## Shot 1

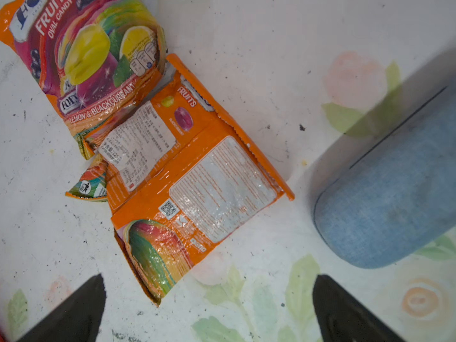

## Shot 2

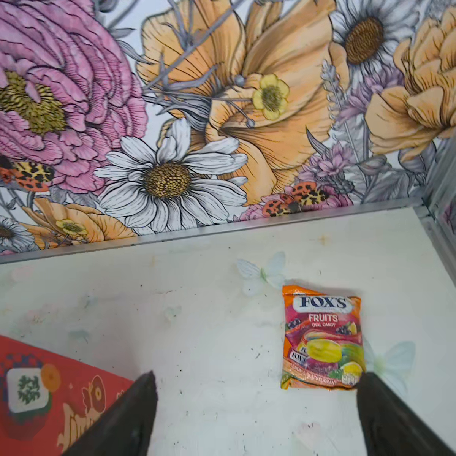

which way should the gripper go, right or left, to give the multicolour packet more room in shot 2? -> left
